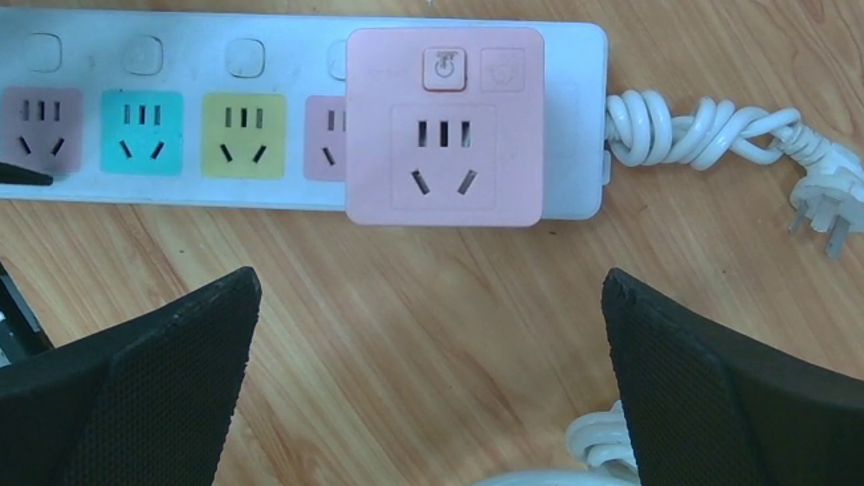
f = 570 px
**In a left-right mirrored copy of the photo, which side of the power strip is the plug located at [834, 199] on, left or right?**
left

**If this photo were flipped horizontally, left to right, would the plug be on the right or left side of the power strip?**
left

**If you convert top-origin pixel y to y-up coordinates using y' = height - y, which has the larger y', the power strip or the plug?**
the power strip

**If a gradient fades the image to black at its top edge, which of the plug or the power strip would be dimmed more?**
the power strip

